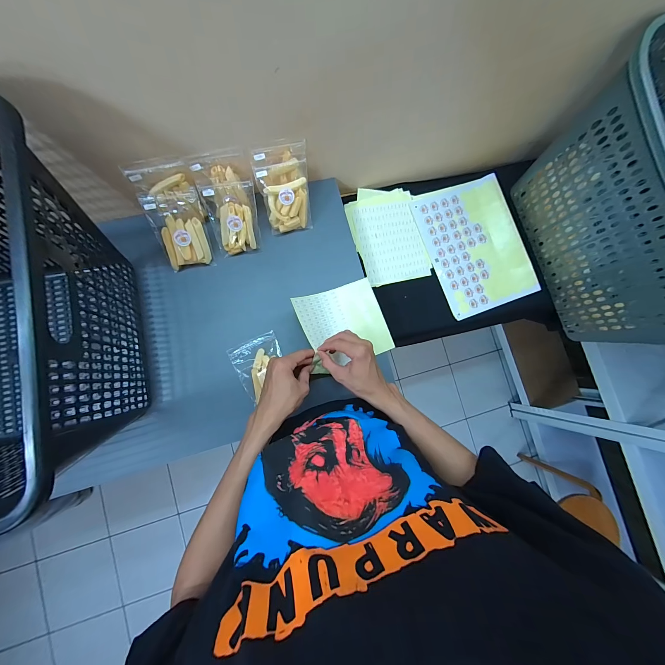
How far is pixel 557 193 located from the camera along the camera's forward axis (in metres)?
0.614

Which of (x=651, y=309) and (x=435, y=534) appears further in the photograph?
(x=651, y=309)

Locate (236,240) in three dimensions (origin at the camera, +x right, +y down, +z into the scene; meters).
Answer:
(-0.195, -0.186, 0.570)

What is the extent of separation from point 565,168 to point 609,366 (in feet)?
2.640

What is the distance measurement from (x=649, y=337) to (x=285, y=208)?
2.521 ft

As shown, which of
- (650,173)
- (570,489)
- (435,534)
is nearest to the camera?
(435,534)

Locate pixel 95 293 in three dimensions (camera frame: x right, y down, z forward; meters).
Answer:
(-0.323, -0.053, 0.381)

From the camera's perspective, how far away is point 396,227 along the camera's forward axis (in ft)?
2.335

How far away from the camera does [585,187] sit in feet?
1.825

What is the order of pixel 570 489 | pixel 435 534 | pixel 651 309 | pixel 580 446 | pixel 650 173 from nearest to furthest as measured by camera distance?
1. pixel 435 534
2. pixel 650 173
3. pixel 651 309
4. pixel 570 489
5. pixel 580 446

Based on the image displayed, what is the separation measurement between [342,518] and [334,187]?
61.1 cm

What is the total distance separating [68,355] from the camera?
1.024 feet

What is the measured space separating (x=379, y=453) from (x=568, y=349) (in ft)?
5.087

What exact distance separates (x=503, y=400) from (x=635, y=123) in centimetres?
141.8

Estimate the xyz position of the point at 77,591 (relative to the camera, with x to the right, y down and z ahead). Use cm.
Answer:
(-116.1, 117.8, 127.3)

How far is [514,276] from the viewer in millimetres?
722

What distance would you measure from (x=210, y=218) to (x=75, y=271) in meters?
0.259

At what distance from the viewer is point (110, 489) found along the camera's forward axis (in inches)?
50.15

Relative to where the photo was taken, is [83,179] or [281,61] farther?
[281,61]

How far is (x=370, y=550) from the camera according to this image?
0.242 metres

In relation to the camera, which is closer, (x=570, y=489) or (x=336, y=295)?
(x=336, y=295)

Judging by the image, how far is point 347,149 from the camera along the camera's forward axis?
2.416ft

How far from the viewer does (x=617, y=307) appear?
583mm
